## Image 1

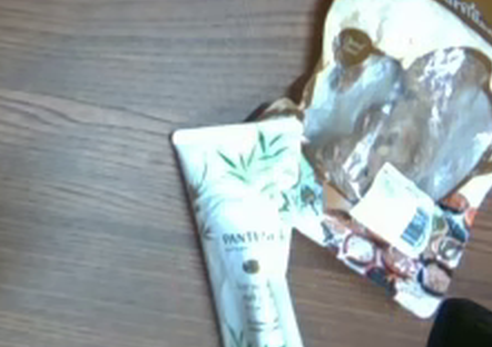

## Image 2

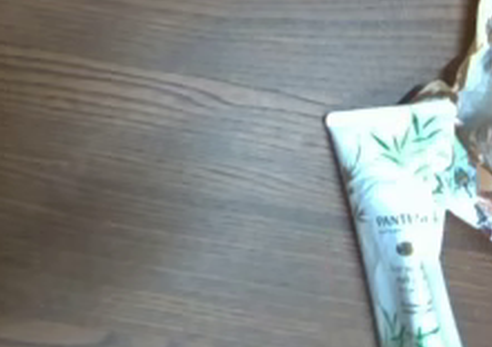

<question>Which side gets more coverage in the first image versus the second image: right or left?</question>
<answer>right</answer>
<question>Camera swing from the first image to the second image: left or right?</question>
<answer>left</answer>
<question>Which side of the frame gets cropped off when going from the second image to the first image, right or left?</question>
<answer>left</answer>
